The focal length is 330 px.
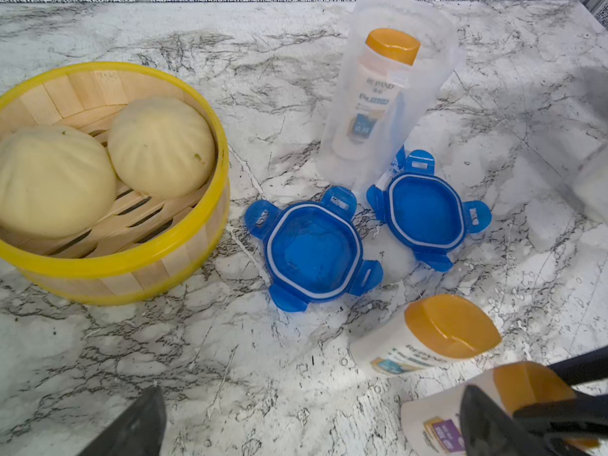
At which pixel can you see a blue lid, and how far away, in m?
[313, 251], 0.283 m

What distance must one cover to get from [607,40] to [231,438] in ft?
2.567

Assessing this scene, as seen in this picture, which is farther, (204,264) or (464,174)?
(464,174)

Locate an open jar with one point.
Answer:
(431, 67)

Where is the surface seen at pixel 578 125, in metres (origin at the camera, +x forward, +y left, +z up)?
(0.433, -0.366, 0.128)

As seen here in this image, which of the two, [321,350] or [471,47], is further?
[471,47]

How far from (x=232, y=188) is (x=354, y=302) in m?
0.141

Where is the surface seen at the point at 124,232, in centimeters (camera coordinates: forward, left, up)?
(23.4, 12.7, -0.3)

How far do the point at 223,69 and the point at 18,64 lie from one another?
0.188 meters

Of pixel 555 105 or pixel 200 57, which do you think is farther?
pixel 555 105

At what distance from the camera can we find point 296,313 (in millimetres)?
260

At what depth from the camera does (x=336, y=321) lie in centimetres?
26.4

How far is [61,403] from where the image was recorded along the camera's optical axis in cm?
20.9

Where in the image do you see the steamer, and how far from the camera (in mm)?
[88, 266], 188 mm

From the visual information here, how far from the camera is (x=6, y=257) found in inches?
7.15

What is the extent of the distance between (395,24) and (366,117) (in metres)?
0.071

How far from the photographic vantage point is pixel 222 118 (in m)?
0.328

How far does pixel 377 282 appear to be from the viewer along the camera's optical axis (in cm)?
26.1

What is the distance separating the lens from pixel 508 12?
52.7 cm

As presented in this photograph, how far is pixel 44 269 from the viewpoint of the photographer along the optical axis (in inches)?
7.27
